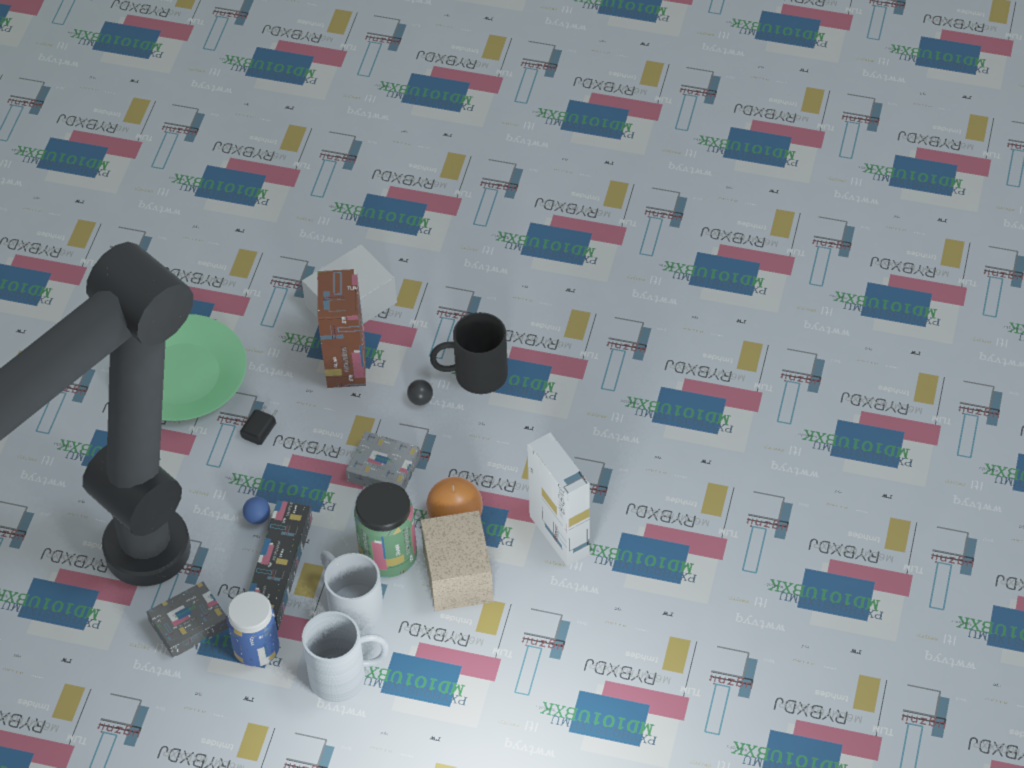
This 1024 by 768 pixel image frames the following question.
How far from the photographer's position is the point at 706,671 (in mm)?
3605

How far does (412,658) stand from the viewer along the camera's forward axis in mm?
3628

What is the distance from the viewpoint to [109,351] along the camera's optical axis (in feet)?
10.938

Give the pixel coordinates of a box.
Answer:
(281, 554)

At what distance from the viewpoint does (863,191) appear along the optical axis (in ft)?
13.488

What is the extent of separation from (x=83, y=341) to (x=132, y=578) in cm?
50.7

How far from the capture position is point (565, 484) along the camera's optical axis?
357.6cm

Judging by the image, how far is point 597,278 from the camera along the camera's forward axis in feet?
13.189

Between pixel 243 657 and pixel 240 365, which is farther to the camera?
pixel 240 365

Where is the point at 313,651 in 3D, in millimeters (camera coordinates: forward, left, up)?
(3593, 272, -366)

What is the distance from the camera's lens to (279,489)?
3801mm

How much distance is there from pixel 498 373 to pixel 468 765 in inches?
24.84

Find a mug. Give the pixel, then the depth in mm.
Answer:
(353, 587), 3694 mm

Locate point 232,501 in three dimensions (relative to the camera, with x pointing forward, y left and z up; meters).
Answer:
(3.791, 0.404, -0.170)

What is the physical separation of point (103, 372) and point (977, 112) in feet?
4.748

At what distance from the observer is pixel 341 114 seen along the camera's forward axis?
13.890 feet

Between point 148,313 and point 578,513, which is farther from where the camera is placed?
point 578,513

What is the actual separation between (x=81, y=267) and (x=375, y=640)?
880 millimetres
